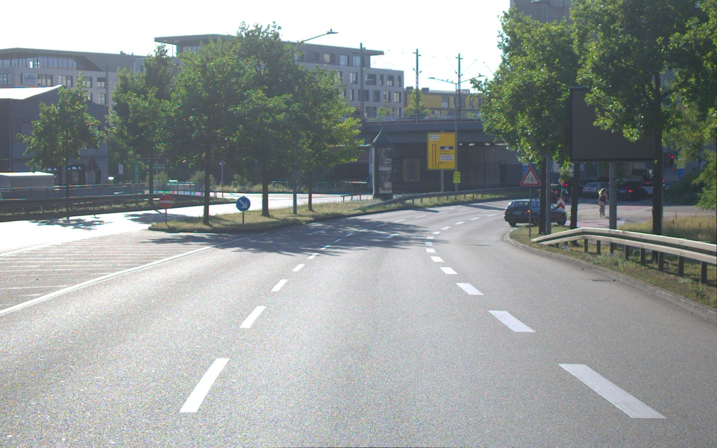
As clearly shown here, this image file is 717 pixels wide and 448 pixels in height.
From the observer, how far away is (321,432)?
27.6ft

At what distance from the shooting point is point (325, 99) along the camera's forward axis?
66.9 metres

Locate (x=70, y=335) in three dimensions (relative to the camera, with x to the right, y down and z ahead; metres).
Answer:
(-3.18, 1.27, 14.21)

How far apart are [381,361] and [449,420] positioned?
10.6 ft

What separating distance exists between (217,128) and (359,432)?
43.2 metres

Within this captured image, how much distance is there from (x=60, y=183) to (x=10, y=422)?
216 ft

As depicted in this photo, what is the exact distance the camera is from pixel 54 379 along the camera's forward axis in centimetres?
1071

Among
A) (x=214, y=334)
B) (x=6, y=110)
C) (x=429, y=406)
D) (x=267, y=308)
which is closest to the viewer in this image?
(x=429, y=406)

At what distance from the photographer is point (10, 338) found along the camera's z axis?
13650 millimetres

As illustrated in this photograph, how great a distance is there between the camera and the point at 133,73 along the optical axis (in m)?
77.3

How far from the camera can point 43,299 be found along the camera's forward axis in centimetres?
1850

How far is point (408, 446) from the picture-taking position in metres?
8.05

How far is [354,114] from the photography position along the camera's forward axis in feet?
248

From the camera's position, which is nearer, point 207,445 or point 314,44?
point 207,445

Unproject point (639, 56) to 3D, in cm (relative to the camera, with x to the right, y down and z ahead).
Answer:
(612, -350, 2764)

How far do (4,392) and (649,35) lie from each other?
67.3ft

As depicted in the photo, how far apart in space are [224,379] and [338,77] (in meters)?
56.4

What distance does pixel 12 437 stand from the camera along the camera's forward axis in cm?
825

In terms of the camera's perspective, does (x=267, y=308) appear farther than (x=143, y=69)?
No

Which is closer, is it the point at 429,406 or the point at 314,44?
the point at 429,406

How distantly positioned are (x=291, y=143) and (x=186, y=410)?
175ft

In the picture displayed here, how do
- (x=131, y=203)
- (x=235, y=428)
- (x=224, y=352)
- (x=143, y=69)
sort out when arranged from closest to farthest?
(x=235, y=428), (x=224, y=352), (x=131, y=203), (x=143, y=69)

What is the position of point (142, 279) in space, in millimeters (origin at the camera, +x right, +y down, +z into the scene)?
(-3847, 1063, 22978)
